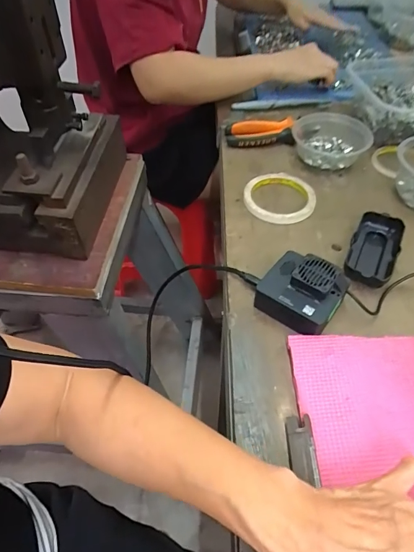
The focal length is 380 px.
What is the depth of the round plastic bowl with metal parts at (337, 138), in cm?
59.5
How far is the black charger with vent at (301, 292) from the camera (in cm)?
40.6
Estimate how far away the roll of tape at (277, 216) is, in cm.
53.0
